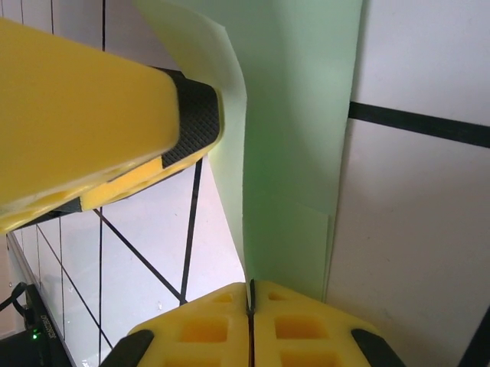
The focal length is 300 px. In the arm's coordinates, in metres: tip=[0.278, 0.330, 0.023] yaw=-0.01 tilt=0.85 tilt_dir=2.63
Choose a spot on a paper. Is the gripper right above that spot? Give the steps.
Paper: pixel (293, 46)
Where the gripper would land: (276, 286)
Offset right in the image ≈ 0.012 m
Offset up in the image ≈ 0.073 m
Image right, in the arm's axes = (cos(yaw), sin(yaw)) = (cos(-0.01), sin(-0.01)) = (1.000, -0.010)
Image up, in the arm's axes = (-sin(yaw), cos(yaw)) = (0.010, 1.000)
Move = offset right × image right + offset up × image up = 0.012 × (1.000, -0.010) + 0.073 × (0.010, 1.000) = (0.013, 0.073) m
Target = tip + move = (0.278, 0.330) + (0.013, 0.073) = (0.291, 0.403) m
Distance to move = √(0.013² + 0.073²) = 0.074 m
Lined up (within 0.02 m)? 0.074 ≥ 0.02, so no
